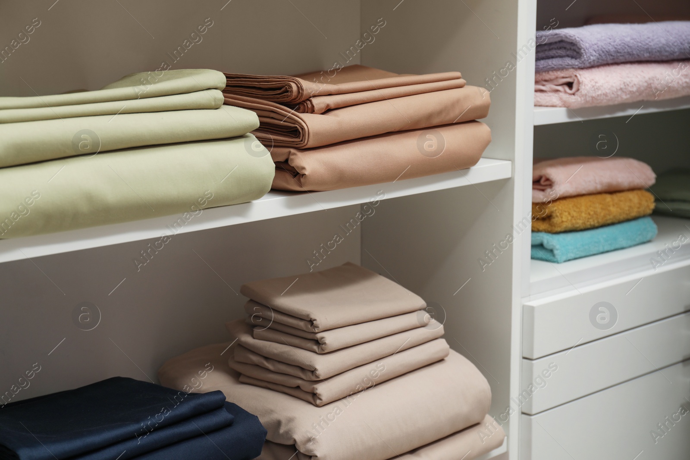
The yellow folded towel at 590,210 or the brown folded sheet at 364,117, farther from camera? Reply in plain English.
The yellow folded towel, I'd say.
